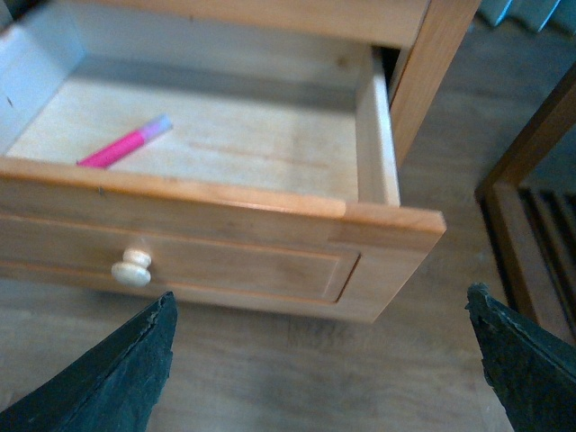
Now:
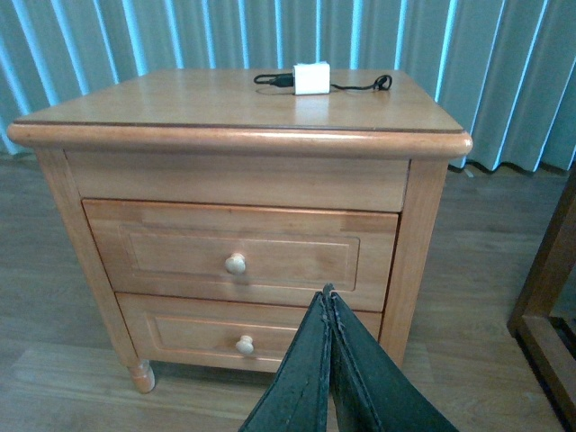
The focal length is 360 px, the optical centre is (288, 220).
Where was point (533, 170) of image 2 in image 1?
[538, 29]
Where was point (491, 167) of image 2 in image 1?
[495, 22]
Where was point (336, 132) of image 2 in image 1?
out of view
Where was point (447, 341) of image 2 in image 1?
[415, 204]
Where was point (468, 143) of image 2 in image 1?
out of view
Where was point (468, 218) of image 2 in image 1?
[458, 78]
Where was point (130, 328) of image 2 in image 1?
hidden
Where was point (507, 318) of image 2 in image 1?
[476, 185]
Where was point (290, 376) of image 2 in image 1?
on the gripper
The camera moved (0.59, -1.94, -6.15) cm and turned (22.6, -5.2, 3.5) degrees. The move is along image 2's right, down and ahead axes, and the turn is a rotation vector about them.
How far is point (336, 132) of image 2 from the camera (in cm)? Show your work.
Match in image 1: out of view, so can't triangulate
Depth by eye ~ 34.4 cm
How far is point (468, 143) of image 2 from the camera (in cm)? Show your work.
Match in image 1: out of view, so can't triangulate
Depth by eye ~ 33.6 cm
